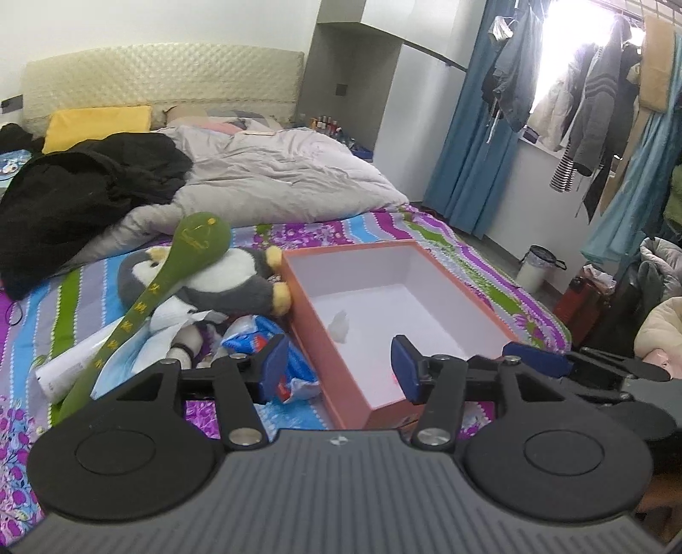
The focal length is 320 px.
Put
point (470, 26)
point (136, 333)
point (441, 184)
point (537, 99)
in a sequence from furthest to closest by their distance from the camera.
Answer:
point (441, 184) → point (470, 26) → point (537, 99) → point (136, 333)

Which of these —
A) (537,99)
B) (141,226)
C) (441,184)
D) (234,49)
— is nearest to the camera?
(141,226)

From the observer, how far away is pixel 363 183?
1.20 meters

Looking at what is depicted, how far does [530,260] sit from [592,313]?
684 mm

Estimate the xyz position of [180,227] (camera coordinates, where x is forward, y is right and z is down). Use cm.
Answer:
(49.5, -27.2, -6.9)

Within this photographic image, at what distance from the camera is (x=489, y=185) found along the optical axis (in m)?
2.19

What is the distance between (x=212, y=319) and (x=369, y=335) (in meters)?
0.29

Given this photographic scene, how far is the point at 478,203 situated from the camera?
229.0 cm

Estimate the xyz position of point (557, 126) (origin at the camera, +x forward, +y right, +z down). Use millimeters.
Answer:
(1246, 1118, -731)

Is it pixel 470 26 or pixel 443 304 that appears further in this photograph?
pixel 470 26

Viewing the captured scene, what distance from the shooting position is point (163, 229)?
630 millimetres

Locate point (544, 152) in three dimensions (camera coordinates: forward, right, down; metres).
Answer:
(1.857, 1.480, -0.838)

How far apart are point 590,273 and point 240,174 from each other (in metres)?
1.77

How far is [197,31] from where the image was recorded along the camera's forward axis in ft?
4.42

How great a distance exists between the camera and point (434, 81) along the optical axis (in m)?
1.93

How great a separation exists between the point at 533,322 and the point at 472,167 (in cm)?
186.2

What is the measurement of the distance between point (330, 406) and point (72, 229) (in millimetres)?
600

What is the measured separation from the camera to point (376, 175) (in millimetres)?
1289

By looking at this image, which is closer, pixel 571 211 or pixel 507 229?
pixel 571 211

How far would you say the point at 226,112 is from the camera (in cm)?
165.0

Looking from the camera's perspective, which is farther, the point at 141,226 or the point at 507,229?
the point at 507,229

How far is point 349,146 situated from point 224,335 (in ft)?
6.03

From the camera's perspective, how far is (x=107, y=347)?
0.36 m
